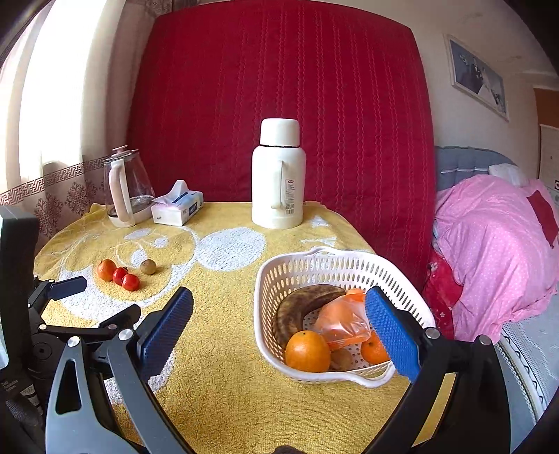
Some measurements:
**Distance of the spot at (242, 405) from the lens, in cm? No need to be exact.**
~14 cm

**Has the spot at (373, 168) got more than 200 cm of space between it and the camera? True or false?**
False

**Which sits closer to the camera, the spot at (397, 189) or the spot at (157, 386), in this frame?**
The spot at (157, 386)

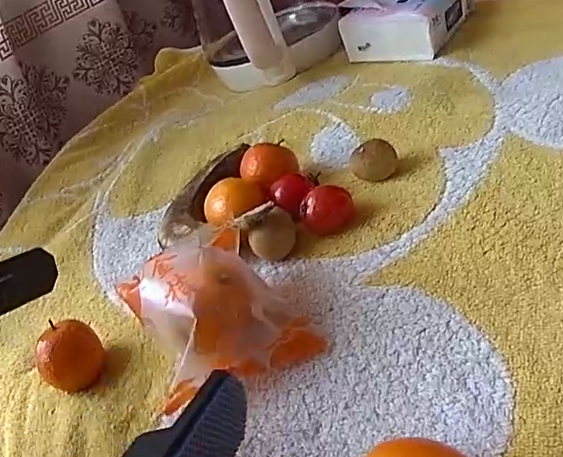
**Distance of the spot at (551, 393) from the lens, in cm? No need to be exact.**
~17 cm

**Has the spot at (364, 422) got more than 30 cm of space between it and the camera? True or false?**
False

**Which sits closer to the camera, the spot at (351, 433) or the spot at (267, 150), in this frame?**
The spot at (351, 433)

